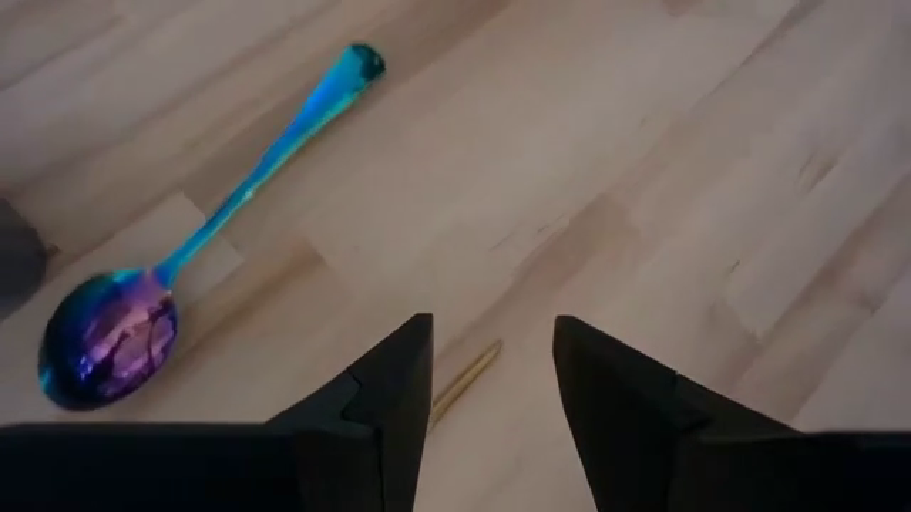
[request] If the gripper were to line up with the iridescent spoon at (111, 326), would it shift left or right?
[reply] Left, judging by the image.
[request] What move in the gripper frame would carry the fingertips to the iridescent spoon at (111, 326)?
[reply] The gripper should go 147 mm left, 30 mm down and 63 mm forward.
